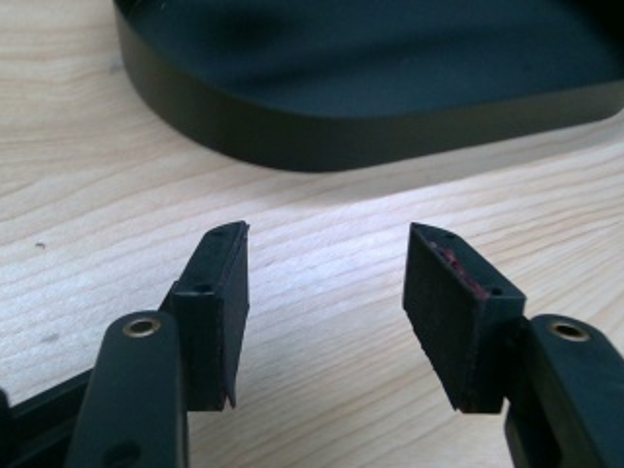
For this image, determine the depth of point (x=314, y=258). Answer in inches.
6 in

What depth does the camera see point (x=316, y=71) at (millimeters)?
196 mm

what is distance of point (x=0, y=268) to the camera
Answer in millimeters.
119 mm

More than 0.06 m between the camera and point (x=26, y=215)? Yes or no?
yes

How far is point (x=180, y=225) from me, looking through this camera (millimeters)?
141 mm

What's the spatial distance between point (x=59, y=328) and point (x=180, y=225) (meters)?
0.05 m

